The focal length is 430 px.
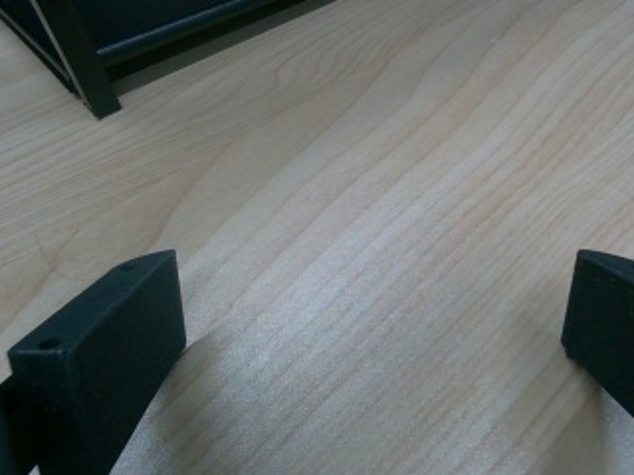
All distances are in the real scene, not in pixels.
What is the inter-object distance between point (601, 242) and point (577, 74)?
0.199 ft

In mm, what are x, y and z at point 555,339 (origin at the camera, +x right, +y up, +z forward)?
(41, -17, 71)

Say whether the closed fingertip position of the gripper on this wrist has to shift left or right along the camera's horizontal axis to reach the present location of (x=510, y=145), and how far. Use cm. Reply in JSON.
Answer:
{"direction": "right", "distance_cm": 3.1}

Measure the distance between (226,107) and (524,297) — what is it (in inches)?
3.34

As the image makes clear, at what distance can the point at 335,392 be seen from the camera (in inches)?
2.66

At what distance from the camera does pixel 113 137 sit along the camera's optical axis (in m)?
0.11

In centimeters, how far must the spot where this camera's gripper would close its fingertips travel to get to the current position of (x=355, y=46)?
6.8

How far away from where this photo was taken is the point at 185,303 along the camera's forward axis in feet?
0.26

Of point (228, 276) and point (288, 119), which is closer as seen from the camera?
point (228, 276)

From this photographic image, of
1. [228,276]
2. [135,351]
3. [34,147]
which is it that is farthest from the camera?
[34,147]

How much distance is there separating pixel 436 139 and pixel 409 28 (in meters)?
0.06

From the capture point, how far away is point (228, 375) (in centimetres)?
7.0

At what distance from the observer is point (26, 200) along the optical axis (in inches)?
3.80

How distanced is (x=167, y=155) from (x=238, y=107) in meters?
0.02

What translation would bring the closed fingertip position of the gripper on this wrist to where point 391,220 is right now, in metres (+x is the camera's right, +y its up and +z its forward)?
(0.000, 0.010, -0.024)

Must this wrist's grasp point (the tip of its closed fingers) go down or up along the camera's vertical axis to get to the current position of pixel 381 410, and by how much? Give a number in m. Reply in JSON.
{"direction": "down", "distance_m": 0.020}

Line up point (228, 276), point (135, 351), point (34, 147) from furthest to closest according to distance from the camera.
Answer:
point (34, 147) > point (228, 276) > point (135, 351)

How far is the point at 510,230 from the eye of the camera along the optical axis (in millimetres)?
85

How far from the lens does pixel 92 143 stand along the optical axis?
10.8 cm

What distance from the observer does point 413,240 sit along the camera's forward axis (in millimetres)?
85

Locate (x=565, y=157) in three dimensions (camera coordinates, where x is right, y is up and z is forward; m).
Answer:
(0.058, 0.019, 0.097)

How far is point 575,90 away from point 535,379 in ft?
0.28

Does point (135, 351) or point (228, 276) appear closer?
point (135, 351)

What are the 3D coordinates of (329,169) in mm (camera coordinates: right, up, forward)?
(3, 16, 98)

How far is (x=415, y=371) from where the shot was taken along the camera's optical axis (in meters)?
0.07

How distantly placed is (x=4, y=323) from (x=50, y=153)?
46 millimetres

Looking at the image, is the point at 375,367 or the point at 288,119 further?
the point at 288,119
